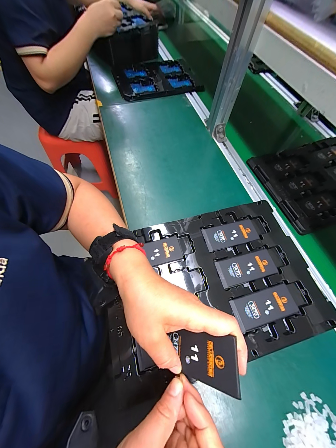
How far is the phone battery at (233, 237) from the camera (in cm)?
30.1
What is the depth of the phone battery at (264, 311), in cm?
25.2
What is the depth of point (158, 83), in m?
0.601
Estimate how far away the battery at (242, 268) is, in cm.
27.6
